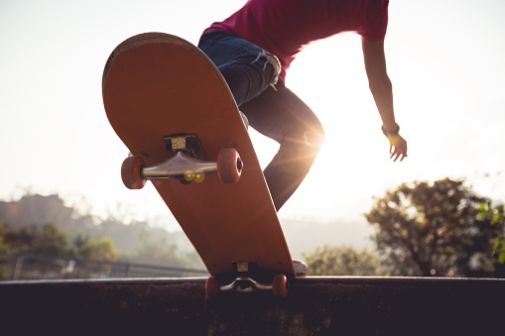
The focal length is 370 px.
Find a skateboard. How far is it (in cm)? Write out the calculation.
Location: (195, 160)
Endpoints: (130, 39), (275, 294)
Span in pixels = sqrt((275 - 130)**2 + (294 - 39)**2) = 293 px
Physical span ~ 54.2 cm
Distance = focal length * physical span / span in pixels = 370 * 54.2 / 293 = 68.4 cm
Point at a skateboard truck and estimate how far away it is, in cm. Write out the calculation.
Location: (183, 164)
Endpoints: (121, 168), (241, 160)
Span in pixels = sqrt((241 - 121)**2 + (168 - 160)**2) = 120 px
Physical span ~ 20.3 cm
Distance = focal length * physical span / span in pixels = 370 * 20.3 / 120 = 62.6 cm
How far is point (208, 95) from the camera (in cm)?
65.1
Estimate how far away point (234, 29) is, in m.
0.82
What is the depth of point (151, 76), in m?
0.65
